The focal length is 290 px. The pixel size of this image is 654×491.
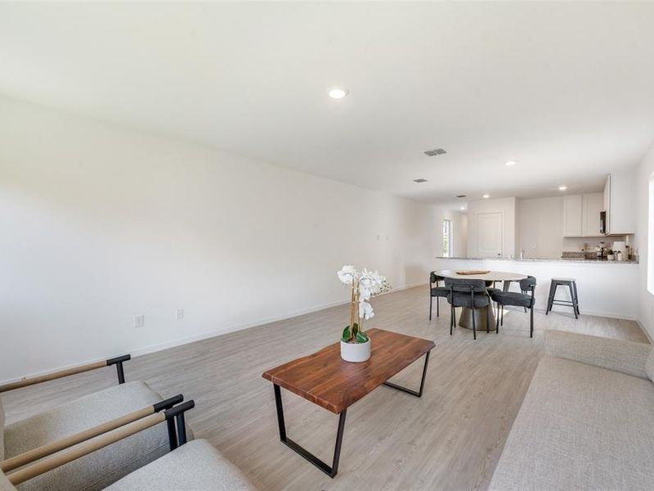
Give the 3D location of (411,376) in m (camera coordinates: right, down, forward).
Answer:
(0.82, 1.24, 2.69)

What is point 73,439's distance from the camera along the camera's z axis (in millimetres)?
1073

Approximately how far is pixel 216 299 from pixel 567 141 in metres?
4.99

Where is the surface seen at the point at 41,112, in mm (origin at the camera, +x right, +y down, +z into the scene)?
(-2719, -1272, 2921)

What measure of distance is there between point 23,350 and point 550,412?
164 inches

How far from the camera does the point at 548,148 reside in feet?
12.0

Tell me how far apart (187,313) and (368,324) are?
103 inches

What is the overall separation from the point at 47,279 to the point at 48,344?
633 mm

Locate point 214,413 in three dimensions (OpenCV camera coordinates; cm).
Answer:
(-84, 128, 224)

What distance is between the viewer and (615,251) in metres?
4.95

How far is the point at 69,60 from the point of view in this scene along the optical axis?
7.17ft

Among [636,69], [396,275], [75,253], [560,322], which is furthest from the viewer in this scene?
[396,275]

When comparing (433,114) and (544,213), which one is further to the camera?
(544,213)

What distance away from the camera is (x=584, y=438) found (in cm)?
113

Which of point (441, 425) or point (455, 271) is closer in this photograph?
point (441, 425)

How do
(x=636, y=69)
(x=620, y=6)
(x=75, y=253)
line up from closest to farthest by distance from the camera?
(x=620, y=6), (x=636, y=69), (x=75, y=253)

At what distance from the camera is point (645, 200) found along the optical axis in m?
3.73

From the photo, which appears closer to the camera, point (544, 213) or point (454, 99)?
point (454, 99)

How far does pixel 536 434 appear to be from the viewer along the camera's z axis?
1.17 meters

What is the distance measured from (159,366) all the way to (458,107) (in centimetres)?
396

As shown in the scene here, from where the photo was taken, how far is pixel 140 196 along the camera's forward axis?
3452 millimetres

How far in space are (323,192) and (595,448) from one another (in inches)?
195

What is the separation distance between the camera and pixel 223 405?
92.4 inches
